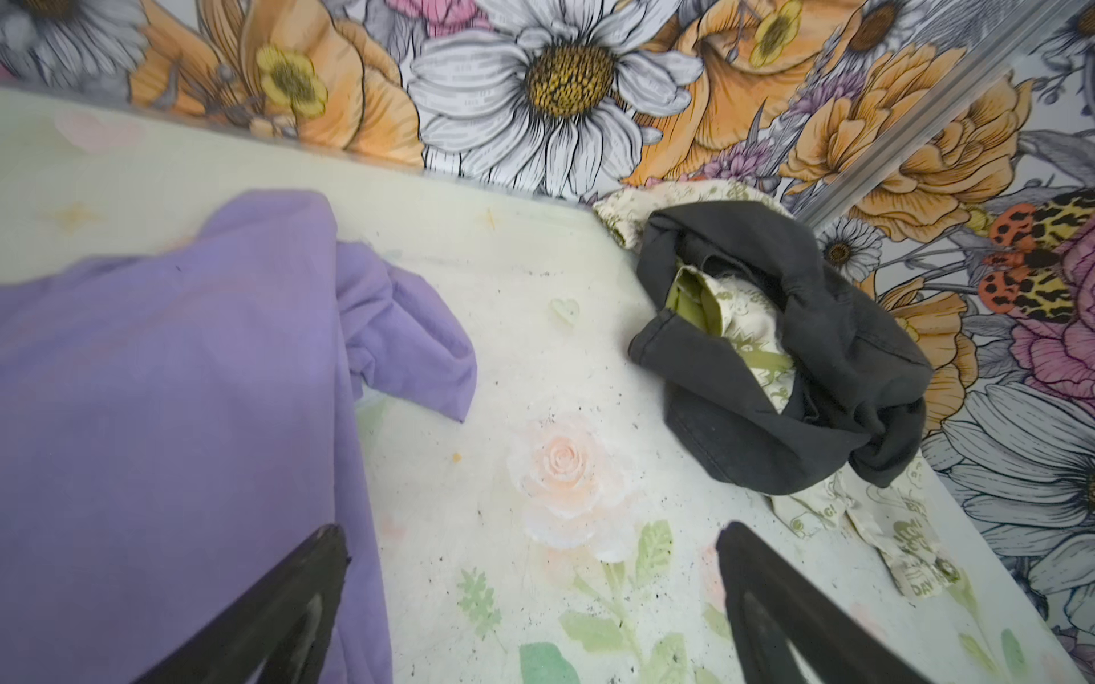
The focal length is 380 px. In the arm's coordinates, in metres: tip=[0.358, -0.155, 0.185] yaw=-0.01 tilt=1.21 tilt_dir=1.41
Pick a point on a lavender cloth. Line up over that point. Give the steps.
Lavender cloth: pixel (184, 366)
Going straight down, the gripper lands at: (413, 630)
Offset right in the picture ≈ -0.140 m
Offset up in the picture ≈ 0.092 m
Picture right, in the arm's axes = (cos(yaw), sin(yaw)) = (cos(-0.01), sin(-0.01)) = (1.000, -0.010)
Picture up, in the arm's axes = (-sin(yaw), cos(yaw)) = (0.010, 1.000)
Move = offset right × picture right + offset up × picture up = -0.140 × (1.000, -0.010) + 0.092 × (0.010, 1.000) = (-0.139, 0.093) m
New position = tip + move = (0.358, -0.155) + (-0.139, 0.093) = (0.219, -0.062) m
Distance to move = √((-0.139)² + 0.093²) = 0.167 m
Lined up before moving (within 0.02 m)? 0.167 ≥ 0.02, so no
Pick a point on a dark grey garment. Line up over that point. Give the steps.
Dark grey garment: pixel (853, 414)
Going straight down, the gripper lands at: (413, 630)
Offset right in the picture ≈ 0.361 m
Offset up in the picture ≈ 0.154 m
Picture right, in the arm's axes = (cos(yaw), sin(yaw)) = (cos(-0.01), sin(-0.01)) = (1.000, -0.010)
Picture up, in the arm's axes = (-sin(yaw), cos(yaw)) = (0.010, 1.000)
Move = offset right × picture right + offset up × picture up = 0.361 × (1.000, -0.010) + 0.154 × (0.010, 1.000) = (0.363, 0.150) m
New position = tip + move = (0.358, -0.155) + (0.363, 0.150) = (0.721, -0.005) m
Distance to move = √(0.363² + 0.150²) = 0.393 m
Lined up before moving (within 0.02 m)? 0.393 ≥ 0.02, so no
